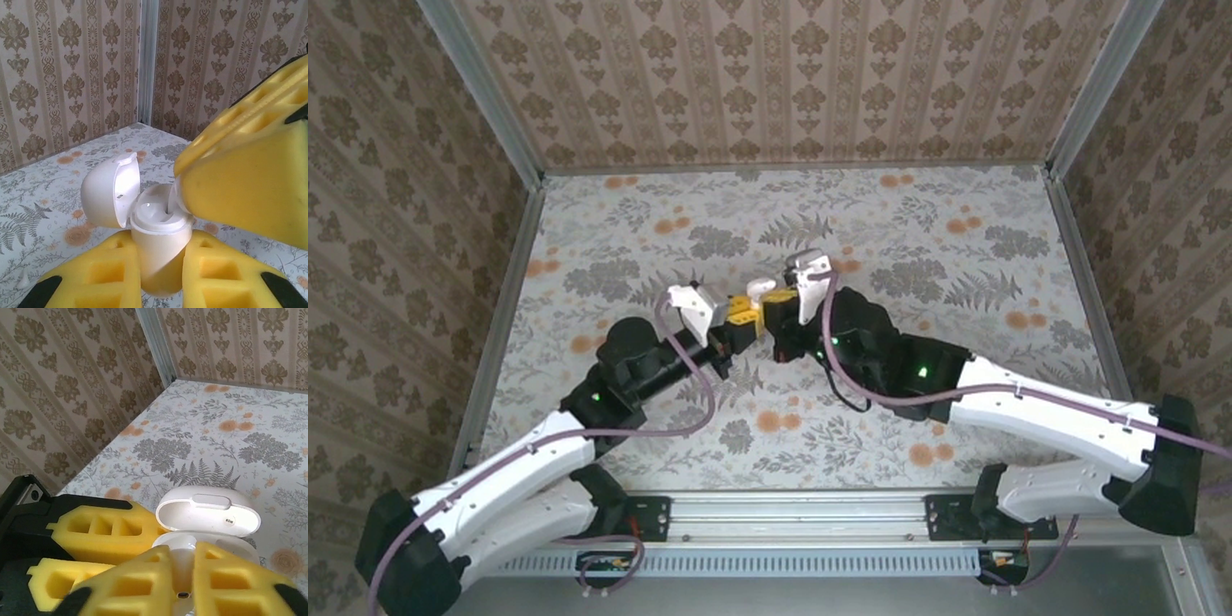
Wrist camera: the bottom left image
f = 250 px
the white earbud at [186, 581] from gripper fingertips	9 millimetres.
